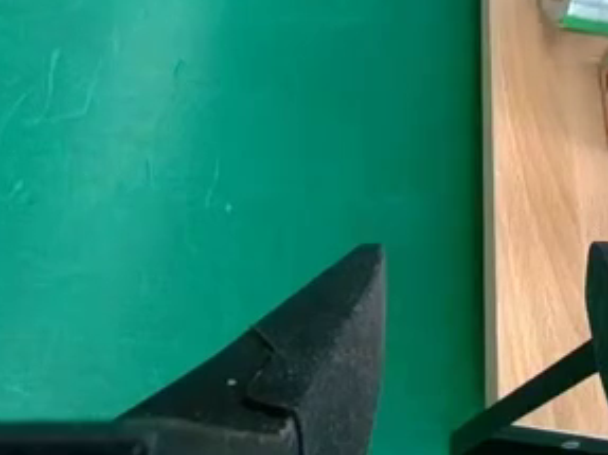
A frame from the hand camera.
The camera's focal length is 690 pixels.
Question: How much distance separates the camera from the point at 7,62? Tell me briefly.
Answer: The point at 7,62 has a depth from the camera of 34.7 centimeters.

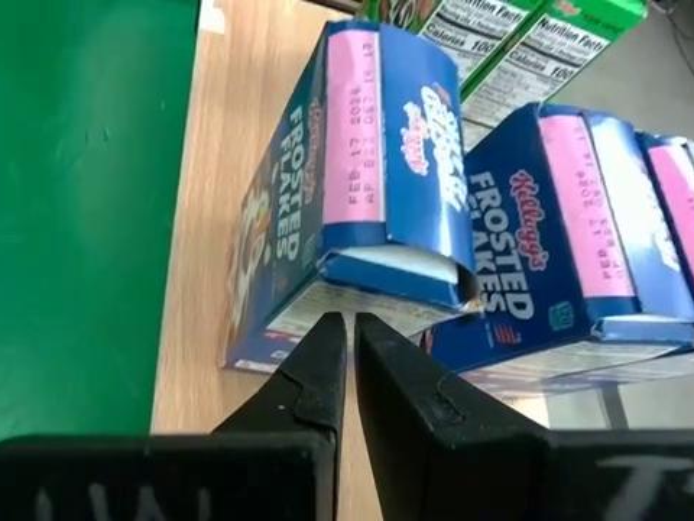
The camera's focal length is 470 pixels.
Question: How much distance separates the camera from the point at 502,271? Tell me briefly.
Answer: The point at 502,271 has a depth from the camera of 14.4 centimeters.

